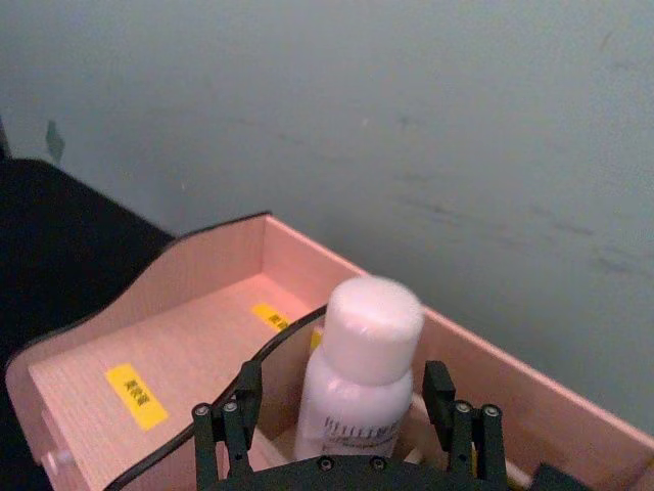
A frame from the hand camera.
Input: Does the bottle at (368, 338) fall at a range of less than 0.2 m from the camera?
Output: Yes
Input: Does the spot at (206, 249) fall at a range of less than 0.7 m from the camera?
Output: Yes
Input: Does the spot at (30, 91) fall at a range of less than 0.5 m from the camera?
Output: No
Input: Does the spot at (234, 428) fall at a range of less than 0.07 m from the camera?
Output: No
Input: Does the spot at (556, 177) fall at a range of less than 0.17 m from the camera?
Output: No
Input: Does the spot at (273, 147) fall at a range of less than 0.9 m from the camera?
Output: Yes
